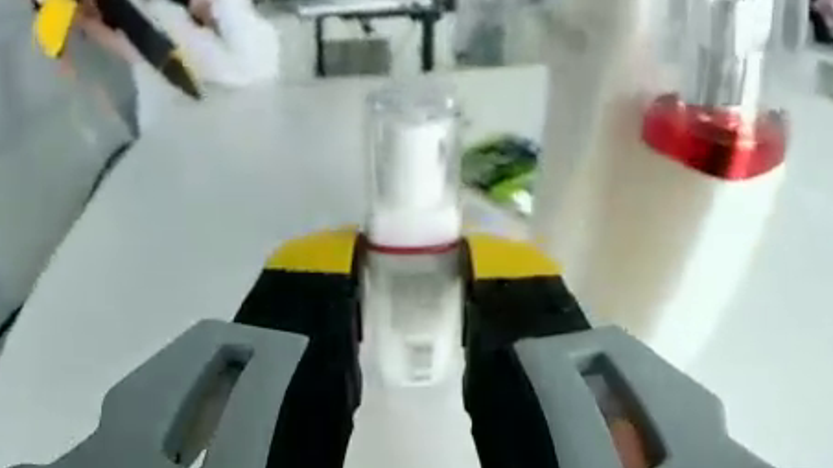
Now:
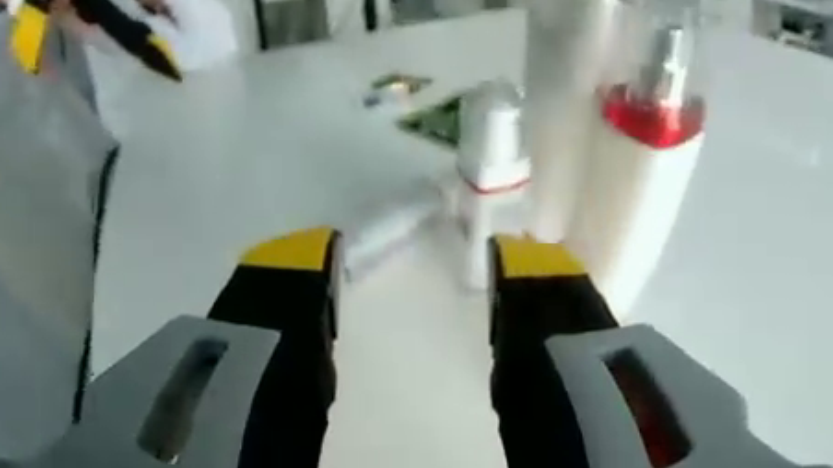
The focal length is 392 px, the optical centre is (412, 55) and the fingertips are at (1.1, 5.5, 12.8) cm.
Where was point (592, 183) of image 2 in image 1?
[631, 228]
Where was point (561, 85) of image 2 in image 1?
[589, 98]
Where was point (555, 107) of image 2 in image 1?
[583, 128]
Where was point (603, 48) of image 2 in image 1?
[641, 45]
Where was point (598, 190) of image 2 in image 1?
[633, 237]
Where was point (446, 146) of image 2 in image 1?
[477, 189]
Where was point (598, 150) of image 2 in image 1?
[639, 182]
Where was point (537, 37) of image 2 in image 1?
[561, 41]
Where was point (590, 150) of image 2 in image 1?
[630, 183]
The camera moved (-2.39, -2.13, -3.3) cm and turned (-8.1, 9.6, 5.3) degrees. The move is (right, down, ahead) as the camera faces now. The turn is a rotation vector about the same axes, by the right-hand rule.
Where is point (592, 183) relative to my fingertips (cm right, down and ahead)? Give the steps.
Same point in image 1: (631, 228)
Lens distortion: too large to triangulate
Depth ≈ 14.3 cm
Right of the camera ≈ 7.4 cm
Down from the camera ≈ 5.3 cm
Offset = (right, down, depth) - fingertips = (7.4, 5.3, 14.3) - (1.1, 5.5, 12.8) = (6.3, -0.2, 1.5) cm
Between the fingers? no
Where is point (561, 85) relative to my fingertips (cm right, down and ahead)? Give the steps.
Same point in image 1: (589, 98)
Lens distortion: small
With the camera's turn undone = (589, 98) rotated by (8.1, -9.6, -5.3) degrees = (515, 29)
Shift in y = 29 - 85 = -56 px
Pixels from centre = 29 - 55 = -26 px
Depth = (focal length · move down - pixels from centre · move ahead) / shift = (392 · (-2.13) - (-26) · (-3.3)) / (-56) = (-834.96 - 85.8) / (-56) = -920.76 / (-56) = 16.4 cm
Right of the camera ≈ 6.5 cm
Down from the camera ≈ 1.3 cm
Offset = (right, down, depth) - fingertips = (6.5, 1.3, 16.4) - (1.1, 5.5, 12.8) = (5.4, -4.2, 3.6) cm
Between the fingers? no
